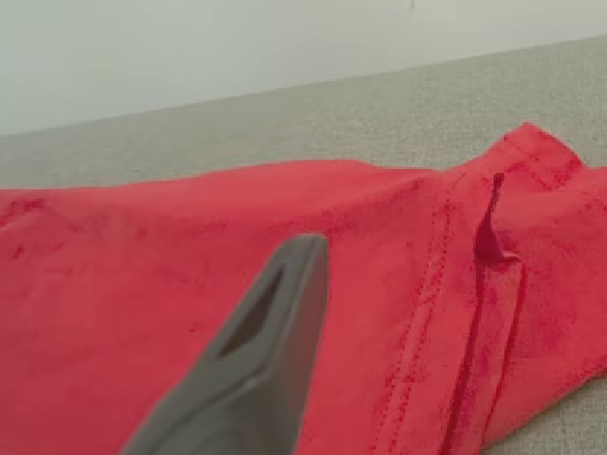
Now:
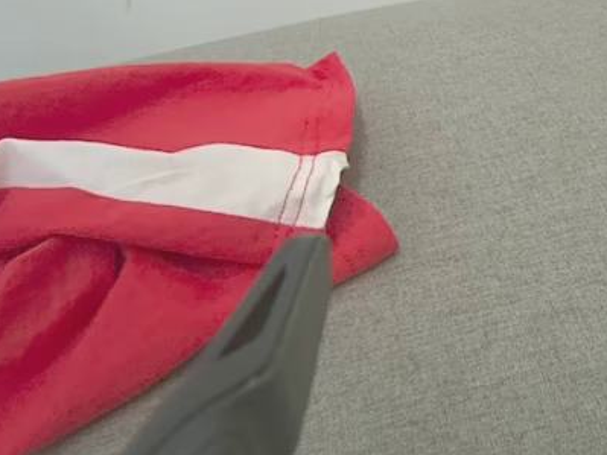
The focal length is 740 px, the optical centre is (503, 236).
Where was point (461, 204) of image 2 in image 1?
out of view
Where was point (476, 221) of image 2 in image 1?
out of view
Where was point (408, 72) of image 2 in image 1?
out of view
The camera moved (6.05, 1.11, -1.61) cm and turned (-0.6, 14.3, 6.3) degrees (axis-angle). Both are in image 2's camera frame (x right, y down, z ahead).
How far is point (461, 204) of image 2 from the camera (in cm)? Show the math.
In image 1: out of view, so can't triangulate
Estimated depth ≈ 28.5 cm
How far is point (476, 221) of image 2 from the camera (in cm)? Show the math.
In image 1: out of view, so can't triangulate
Estimated depth ≈ 27.6 cm
